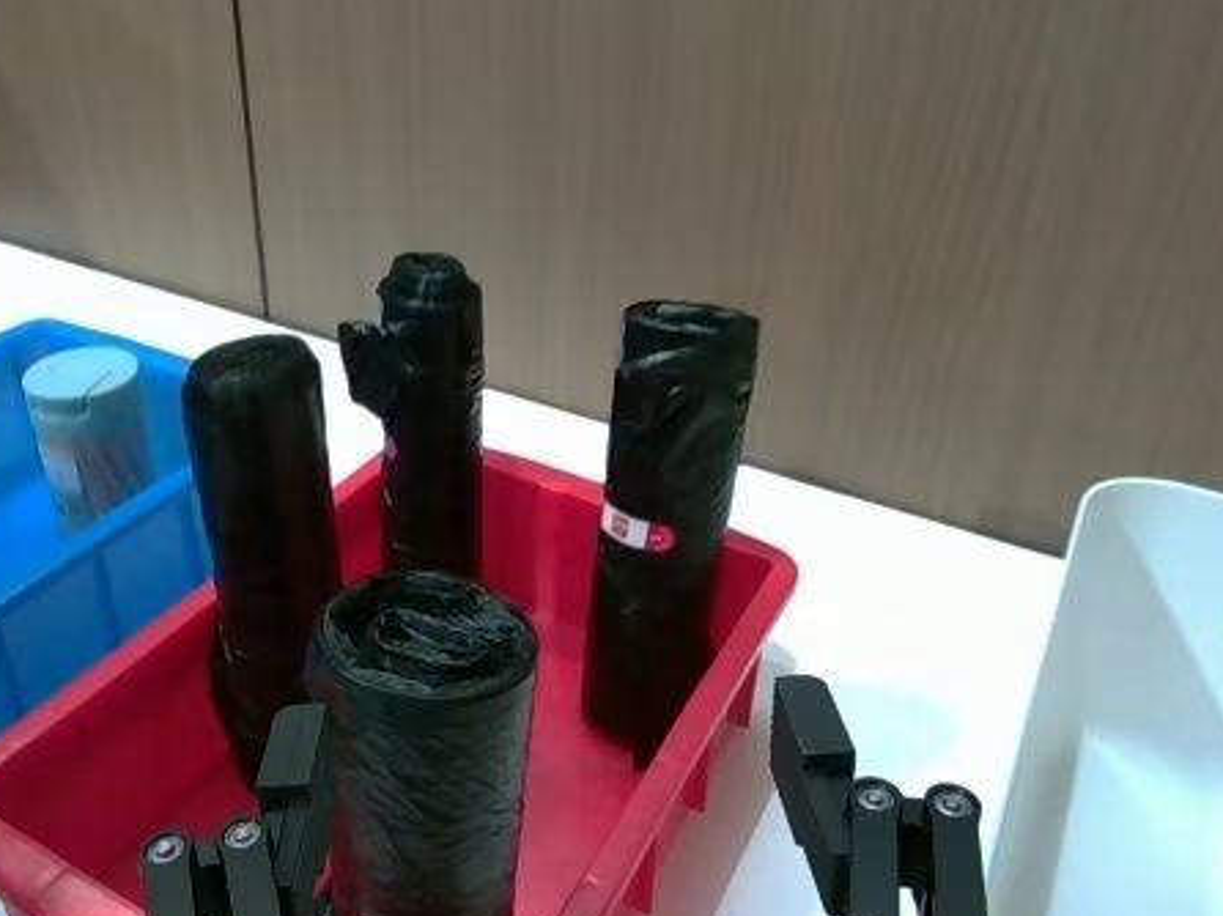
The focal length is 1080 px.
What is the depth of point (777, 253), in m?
0.54
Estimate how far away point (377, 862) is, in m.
0.24
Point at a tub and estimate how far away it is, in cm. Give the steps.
Pixel: (80, 429)
Opposite edges: (36, 447), (143, 421)
Size in the image = sqrt((143 - 36)^2 + (447 - 421)^2) = 110 px
True size ≈ 4.6 cm
Distance = focal length * true size / size in the image = 1080 * 4.6 / 110 = 45.2 cm
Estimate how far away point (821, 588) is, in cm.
50.6
